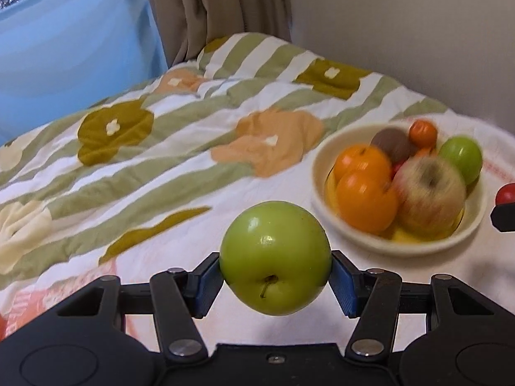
Check which of the green apple at <275, 258> and the striped floral quilt at <137, 158> is farther from the camera.
The striped floral quilt.

Estimate the green apple at <275, 258>'s real width, not how big it looks in the image.
48 mm.

